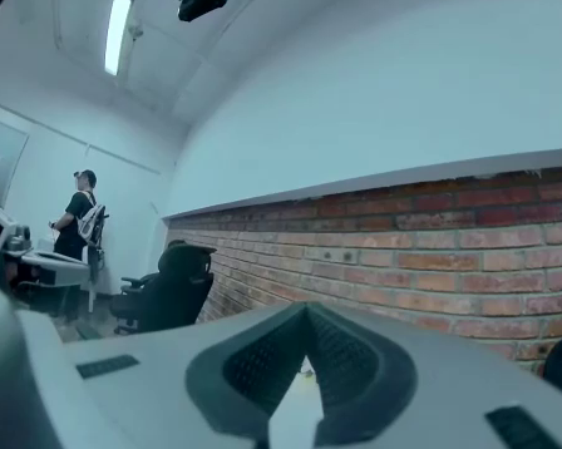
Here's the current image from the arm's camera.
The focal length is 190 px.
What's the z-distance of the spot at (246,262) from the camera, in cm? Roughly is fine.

107

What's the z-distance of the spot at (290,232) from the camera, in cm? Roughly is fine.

87

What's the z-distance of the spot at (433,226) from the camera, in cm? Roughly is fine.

44

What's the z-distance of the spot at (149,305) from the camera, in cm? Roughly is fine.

67

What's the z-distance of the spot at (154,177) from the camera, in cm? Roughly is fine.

285

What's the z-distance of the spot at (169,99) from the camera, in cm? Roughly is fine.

258

